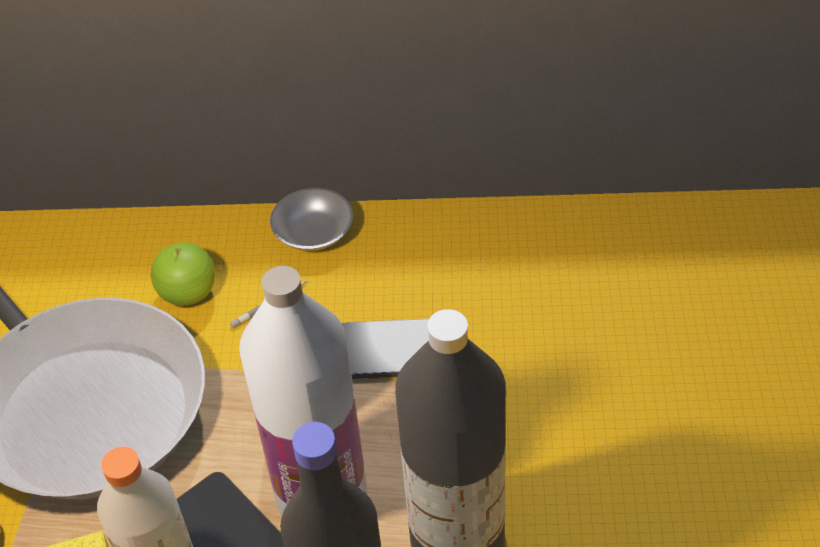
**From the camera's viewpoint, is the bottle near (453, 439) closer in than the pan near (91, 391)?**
Yes

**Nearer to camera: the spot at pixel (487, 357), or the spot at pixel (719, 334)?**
The spot at pixel (487, 357)

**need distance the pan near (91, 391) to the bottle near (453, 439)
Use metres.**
Around 0.48 m

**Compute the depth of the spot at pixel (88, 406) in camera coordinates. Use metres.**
Around 1.33 m

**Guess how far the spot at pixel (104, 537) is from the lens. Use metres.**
Around 1.20 m

